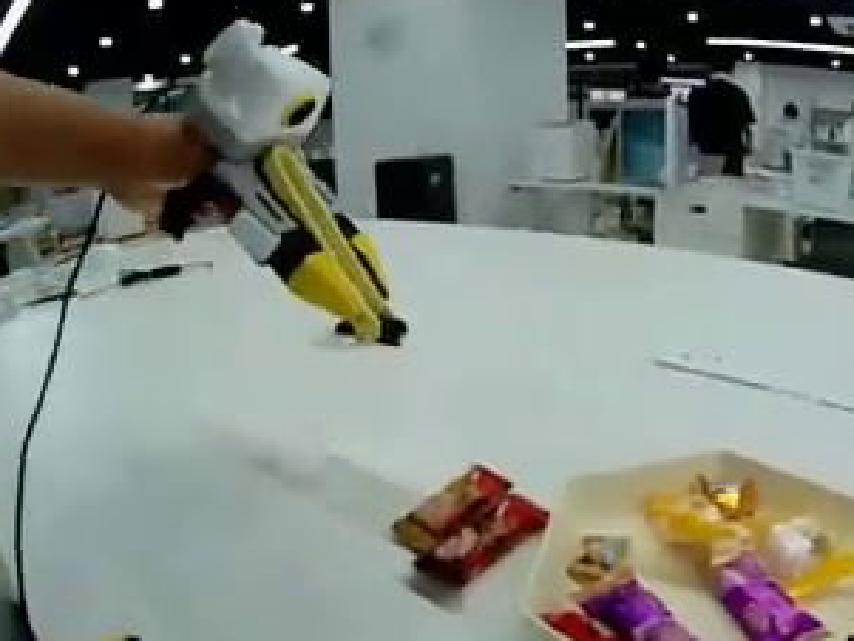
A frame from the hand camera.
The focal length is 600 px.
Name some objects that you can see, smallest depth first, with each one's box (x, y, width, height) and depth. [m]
1. yellow candy packet: [644, 491, 102, 56], 0.320 m
2. red snack packet: [414, 494, 136, 93], 0.332 m
3. red snack packet: [392, 465, 119, 91], 0.381 m

